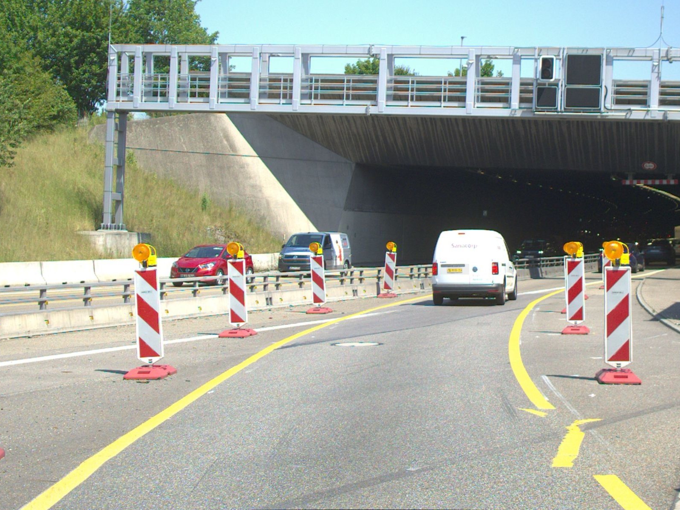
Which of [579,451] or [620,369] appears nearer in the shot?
[579,451]

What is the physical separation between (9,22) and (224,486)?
6233 centimetres

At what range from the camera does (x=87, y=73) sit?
75.9m

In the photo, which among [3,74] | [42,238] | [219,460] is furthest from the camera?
[3,74]

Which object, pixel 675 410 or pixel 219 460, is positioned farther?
pixel 675 410

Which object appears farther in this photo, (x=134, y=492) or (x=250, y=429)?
(x=250, y=429)

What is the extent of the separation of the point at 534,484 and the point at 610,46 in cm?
4889

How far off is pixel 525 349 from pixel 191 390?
7273mm

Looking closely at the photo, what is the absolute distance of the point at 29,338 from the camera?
2272cm

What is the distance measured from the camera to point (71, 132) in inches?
2867

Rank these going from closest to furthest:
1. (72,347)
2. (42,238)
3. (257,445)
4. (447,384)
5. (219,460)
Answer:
(219,460) < (257,445) < (447,384) < (72,347) < (42,238)

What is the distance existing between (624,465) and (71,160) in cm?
5970

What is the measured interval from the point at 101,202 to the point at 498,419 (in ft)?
165

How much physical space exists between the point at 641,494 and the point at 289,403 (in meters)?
5.47

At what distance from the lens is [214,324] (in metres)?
26.6

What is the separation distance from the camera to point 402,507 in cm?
832

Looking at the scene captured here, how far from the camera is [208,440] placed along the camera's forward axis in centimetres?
1121

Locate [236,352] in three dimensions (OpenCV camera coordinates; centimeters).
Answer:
(-143, 134, 2009)

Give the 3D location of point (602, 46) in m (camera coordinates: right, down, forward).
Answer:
(10.25, -8.08, 56.79)

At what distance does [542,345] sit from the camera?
71.7ft

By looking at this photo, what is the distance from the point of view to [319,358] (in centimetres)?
1923

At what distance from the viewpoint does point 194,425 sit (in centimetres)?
1212

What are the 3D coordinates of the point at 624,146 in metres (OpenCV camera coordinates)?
(15.20, -5.75, 77.42)
